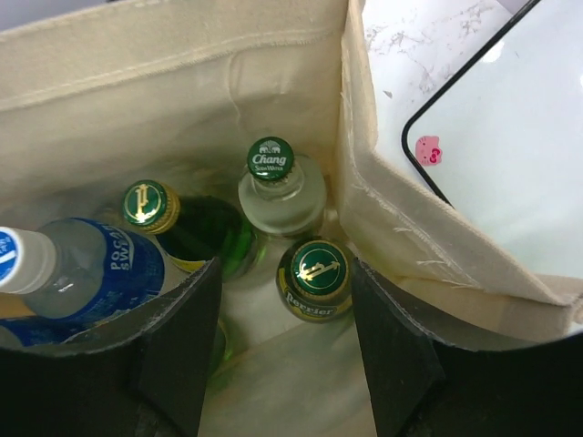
- To bring the blue label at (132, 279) to the Chang bottle at (282, 187), is the motion to the right or to the left in the image?
[A] right
[B] left
- A
- Toward the blue label at (132, 279), how far does the green Perrier bottle at (199, 228) need to go in each camera direction: left/right, up/down, forward/back?
[A] left 3.8cm, down 3.2cm, back 1.3cm
[B] left 3.8cm, up 3.2cm, back 1.3cm
[C] right 3.8cm, down 3.2cm, back 1.3cm
[D] right 3.8cm, up 3.2cm, back 1.3cm
- A
- Pretend the robot grabs the bag at (126, 91) and brings it to the Chang bottle at (282, 187). Does the gripper carry it left or right in the frame?
[A] right
[B] left
- A
- Does 10cm of forward motion undershoot the bag at (126, 91), in terms of where the gripper's fingertips end up?
[A] No
[B] Yes
- A
- Down or up: in the picture, where is the blue label compared with the bag at (126, 91)?
[A] up
[B] down
- B
- Is the Chang bottle at (282, 187) down or up from the blue label as it appears in the image?
[A] up
[B] down
- A
